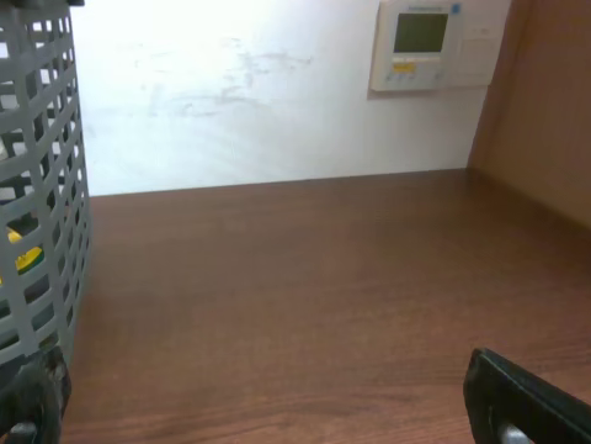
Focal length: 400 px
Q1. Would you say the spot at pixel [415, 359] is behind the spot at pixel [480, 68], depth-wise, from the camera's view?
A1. No

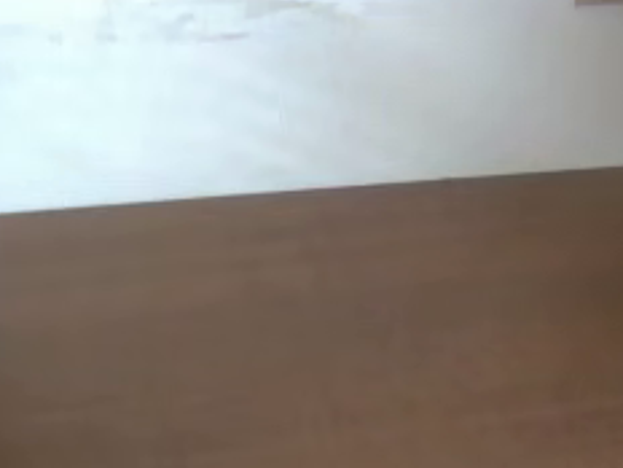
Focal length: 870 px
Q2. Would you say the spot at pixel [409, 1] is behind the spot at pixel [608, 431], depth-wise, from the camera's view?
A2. Yes

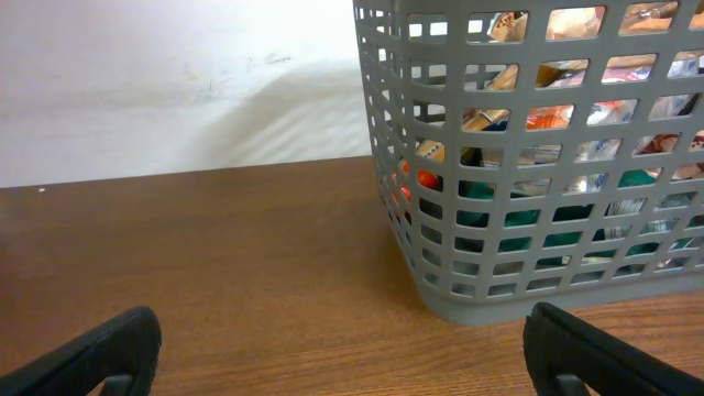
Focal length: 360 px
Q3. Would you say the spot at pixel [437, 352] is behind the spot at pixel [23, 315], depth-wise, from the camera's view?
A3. No

